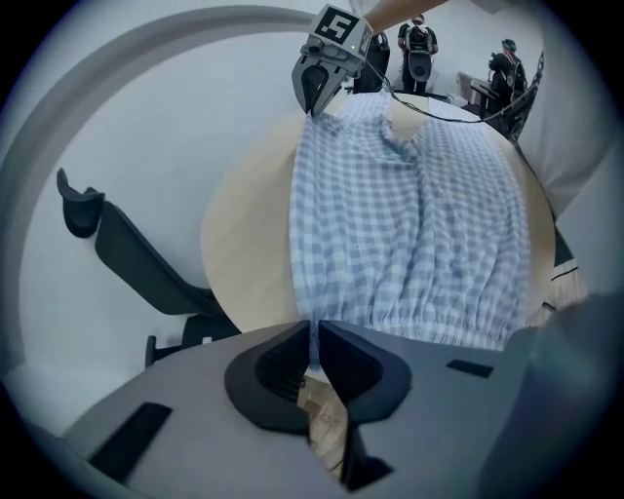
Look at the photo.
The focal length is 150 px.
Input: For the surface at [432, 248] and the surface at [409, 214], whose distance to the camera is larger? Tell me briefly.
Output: The surface at [409, 214].
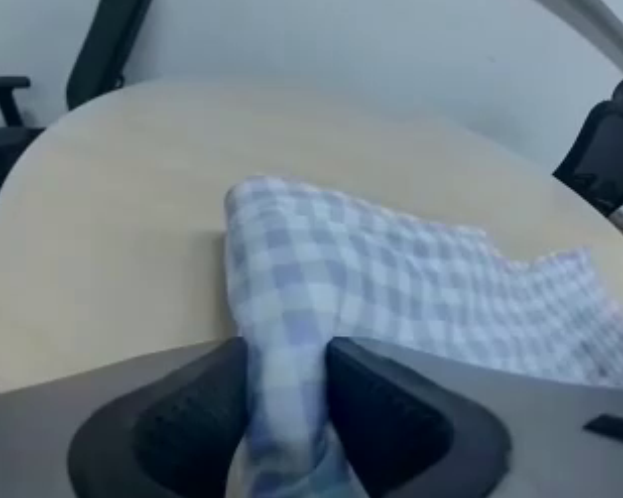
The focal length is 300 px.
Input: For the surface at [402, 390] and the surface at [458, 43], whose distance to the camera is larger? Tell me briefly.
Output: The surface at [458, 43].
